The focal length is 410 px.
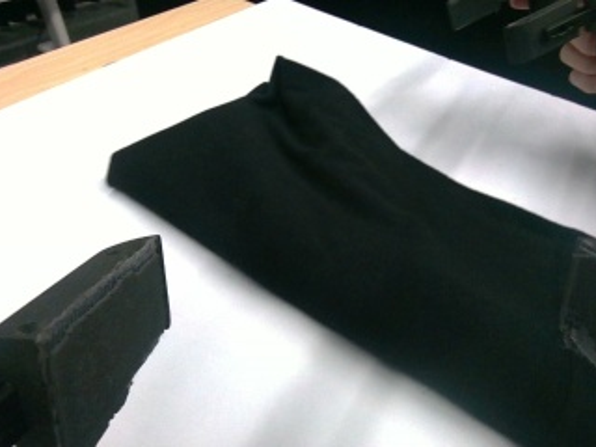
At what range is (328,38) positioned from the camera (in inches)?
18.85

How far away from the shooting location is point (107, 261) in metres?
0.079

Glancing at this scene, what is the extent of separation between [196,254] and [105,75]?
0.233 meters

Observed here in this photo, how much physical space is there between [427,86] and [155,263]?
40.7cm

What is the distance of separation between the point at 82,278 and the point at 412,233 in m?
0.225

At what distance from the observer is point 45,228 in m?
0.259

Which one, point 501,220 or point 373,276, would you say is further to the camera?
point 501,220

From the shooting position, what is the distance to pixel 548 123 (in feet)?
1.286

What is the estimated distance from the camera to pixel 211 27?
0.472m

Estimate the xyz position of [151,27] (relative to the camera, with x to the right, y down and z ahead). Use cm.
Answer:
(-17.7, -24.0, 50.5)

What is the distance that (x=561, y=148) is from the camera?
0.365 m

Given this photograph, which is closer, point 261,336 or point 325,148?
point 261,336

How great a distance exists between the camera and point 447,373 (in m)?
0.201

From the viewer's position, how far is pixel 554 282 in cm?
25.4

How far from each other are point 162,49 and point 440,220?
332 millimetres

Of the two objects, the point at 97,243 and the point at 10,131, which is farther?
the point at 10,131

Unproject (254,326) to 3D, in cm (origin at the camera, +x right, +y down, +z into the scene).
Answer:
(-2.3, 5.6, 22.3)

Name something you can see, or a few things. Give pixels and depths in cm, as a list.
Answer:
- cloth (334, 224): 27.4 cm
